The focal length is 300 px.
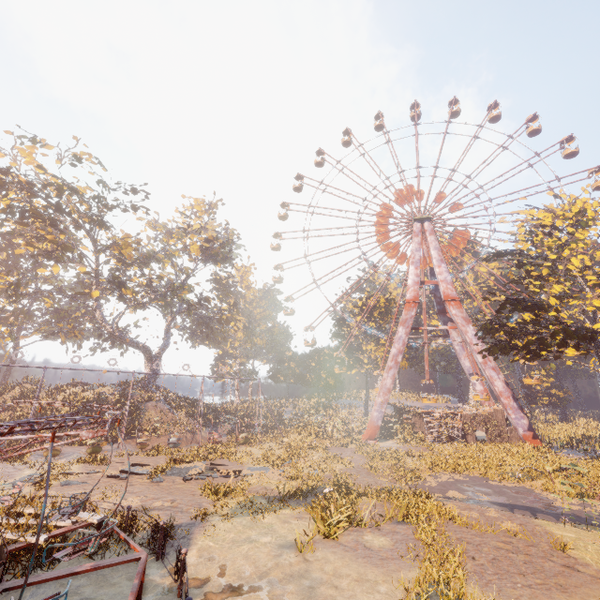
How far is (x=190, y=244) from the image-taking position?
44.8 meters

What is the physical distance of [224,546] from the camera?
31.1 ft

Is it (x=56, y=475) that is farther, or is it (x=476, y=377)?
(x=476, y=377)

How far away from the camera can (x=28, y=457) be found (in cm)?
1983

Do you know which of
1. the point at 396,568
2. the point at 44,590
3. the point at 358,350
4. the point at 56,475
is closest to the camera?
the point at 44,590

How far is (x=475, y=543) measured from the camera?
10086 mm

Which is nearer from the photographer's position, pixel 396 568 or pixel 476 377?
pixel 396 568

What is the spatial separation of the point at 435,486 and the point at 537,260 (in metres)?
18.3

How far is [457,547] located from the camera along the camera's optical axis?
30.5ft

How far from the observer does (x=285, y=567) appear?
27.6 ft

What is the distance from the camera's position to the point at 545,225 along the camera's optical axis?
69.9 ft

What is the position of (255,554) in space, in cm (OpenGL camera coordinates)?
(-133, -760, -896)

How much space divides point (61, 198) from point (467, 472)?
4097cm

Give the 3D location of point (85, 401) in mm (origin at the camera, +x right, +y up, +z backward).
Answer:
(-20697, -9828, -28984)

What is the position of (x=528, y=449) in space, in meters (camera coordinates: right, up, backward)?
(19.43, -12.73, -25.53)

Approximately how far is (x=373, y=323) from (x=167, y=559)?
42.8 meters

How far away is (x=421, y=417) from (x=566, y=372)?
188 feet

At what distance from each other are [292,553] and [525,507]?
524 inches

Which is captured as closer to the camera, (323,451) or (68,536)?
(68,536)

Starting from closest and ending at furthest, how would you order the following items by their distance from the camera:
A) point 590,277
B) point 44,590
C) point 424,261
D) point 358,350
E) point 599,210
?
1. point 44,590
2. point 590,277
3. point 599,210
4. point 424,261
5. point 358,350

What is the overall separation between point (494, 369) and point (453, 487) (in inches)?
665

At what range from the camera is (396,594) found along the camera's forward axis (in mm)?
7465

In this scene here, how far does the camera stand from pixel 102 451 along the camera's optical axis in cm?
2447
